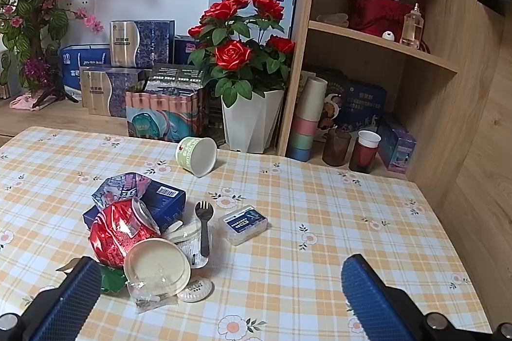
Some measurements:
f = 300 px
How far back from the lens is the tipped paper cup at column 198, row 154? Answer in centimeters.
Roughly 63.5 cm.
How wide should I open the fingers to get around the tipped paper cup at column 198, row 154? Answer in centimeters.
Roughly 9.6 cm.
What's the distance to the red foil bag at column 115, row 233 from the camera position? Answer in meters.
Roughly 0.413 m.
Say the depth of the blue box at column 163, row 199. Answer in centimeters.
Roughly 51.5 cm.
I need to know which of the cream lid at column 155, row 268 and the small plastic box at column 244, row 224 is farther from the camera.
The small plastic box.
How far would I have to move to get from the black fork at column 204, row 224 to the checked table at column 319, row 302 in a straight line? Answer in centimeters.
Roughly 21.3 cm.
